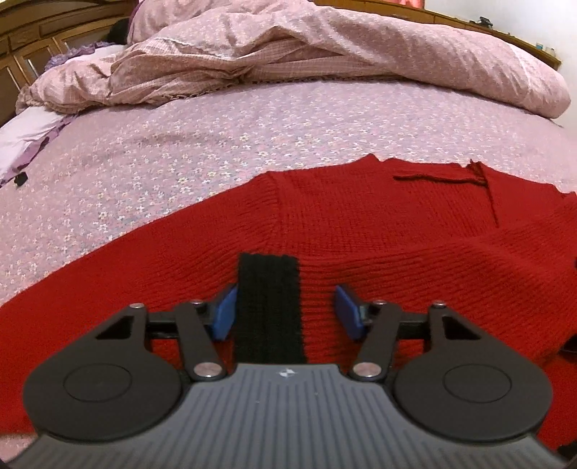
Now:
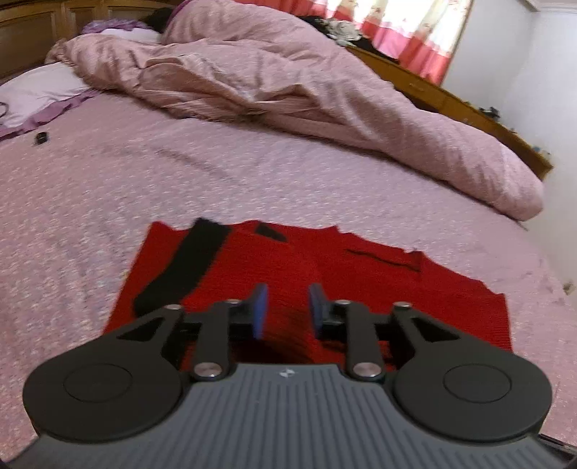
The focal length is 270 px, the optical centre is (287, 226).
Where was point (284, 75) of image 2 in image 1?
[258, 26]
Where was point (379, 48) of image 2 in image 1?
out of view
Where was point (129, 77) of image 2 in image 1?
[99, 89]
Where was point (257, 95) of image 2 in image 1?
[235, 52]
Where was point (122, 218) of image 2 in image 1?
[106, 225]
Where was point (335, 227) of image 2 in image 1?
[373, 155]
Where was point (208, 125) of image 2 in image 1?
[192, 100]
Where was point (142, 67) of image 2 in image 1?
[109, 74]
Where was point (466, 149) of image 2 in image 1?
[478, 50]
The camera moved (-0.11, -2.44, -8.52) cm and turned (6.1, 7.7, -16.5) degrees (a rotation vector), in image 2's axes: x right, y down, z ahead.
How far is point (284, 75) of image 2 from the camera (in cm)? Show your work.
In image 1: (258, 26)
Lens distortion: too large to triangulate
Depth ≈ 58.7 cm
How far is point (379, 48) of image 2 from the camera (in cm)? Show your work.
In image 1: out of view, so can't triangulate
Depth ≈ 203.4 cm
